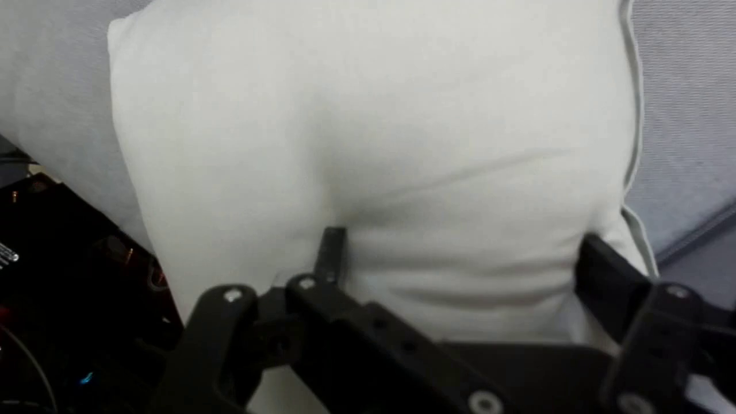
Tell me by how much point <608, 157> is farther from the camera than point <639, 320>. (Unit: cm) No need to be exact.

5 centimeters.

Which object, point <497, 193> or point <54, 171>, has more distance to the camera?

Point <54, 171>.

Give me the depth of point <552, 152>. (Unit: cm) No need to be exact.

14 centimeters.

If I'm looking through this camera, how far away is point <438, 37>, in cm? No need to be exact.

14 centimeters.

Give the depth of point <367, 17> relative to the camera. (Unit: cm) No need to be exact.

15 centimeters.

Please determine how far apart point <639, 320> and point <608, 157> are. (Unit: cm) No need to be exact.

7 centimeters.

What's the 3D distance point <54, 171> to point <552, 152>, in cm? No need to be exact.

43 centimeters.

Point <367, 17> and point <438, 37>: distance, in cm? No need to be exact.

3 centimeters.

